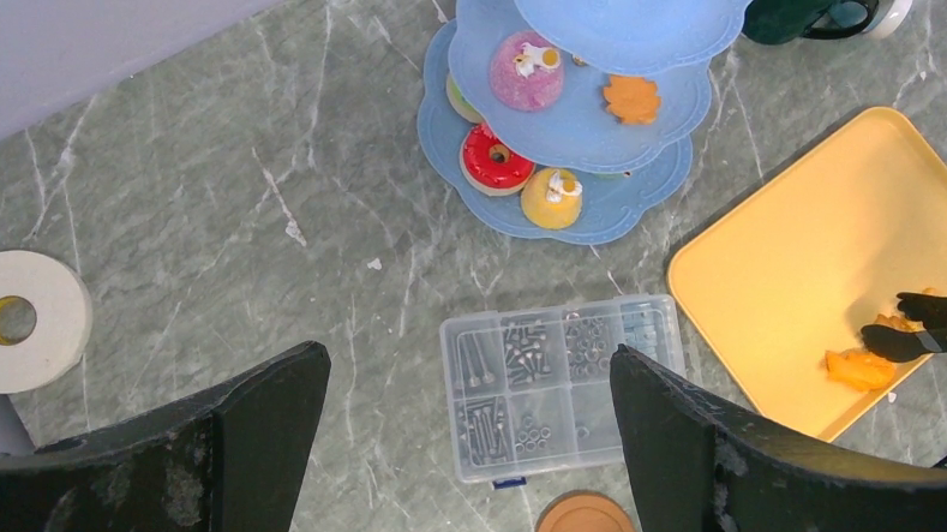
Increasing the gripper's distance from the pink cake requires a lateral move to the left.
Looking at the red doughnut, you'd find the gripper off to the left in this shot.
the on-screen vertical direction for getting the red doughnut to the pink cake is up
